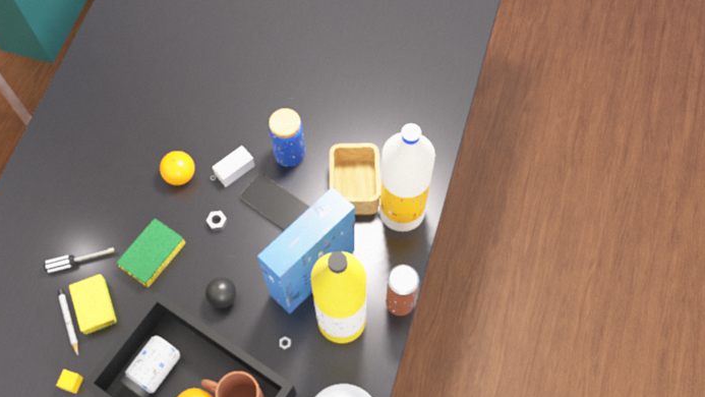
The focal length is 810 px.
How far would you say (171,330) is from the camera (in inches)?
58.29

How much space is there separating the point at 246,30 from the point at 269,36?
53 millimetres

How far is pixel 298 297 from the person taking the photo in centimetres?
146.8

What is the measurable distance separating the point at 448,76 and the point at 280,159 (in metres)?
0.403

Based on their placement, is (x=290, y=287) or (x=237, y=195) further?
(x=237, y=195)

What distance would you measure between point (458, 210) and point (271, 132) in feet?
3.127

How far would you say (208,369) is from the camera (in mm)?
1451

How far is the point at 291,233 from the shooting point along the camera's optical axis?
4.395 ft

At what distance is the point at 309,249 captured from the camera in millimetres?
1331

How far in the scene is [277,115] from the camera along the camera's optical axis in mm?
1520

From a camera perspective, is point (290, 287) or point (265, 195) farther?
point (265, 195)

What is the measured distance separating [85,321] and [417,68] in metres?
0.836

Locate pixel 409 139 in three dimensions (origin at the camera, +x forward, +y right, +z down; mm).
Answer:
(1291, 91, -93)

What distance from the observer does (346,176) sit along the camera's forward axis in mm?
1608

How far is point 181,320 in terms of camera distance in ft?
4.717

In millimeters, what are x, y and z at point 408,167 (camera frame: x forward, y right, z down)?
(1337, 92, -51)
